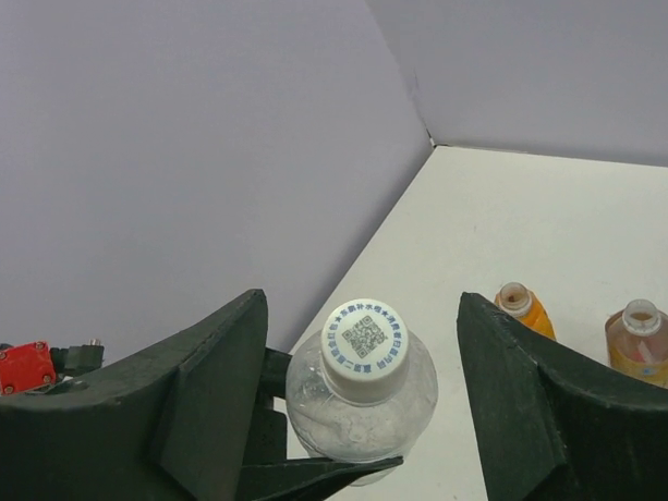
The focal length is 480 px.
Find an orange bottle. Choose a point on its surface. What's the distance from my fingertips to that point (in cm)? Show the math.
Where the fingertips would meet: at (360, 297), depth ≈ 14.9 cm
Orange bottle: at (517, 300), depth ≈ 45.9 cm
Ahead = object depth - fingertip depth = 45.9 - 14.9 = 31.0 cm
Right of the fingertips ≈ 14.5 cm
Down from the fingertips ≈ 4.1 cm
Total distance = √(ahead² + right² + down²) = √(31.0² + 14.5² + 4.1²) = 34.5 cm
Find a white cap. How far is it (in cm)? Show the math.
Location: (365, 334)
Edge pixels: (365, 298), (365, 403)
Size in the image = 403 - 298 = 105 px
Physical size ≈ 3.6 cm
Distance = focal length × physical size / size in the image = 480 × 3.6 / 105 = 16.5 cm
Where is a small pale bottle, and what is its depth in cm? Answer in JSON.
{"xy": [641, 329], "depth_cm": 42.5}
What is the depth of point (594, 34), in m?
0.637
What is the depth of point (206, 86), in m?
0.626
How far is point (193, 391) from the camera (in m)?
0.087
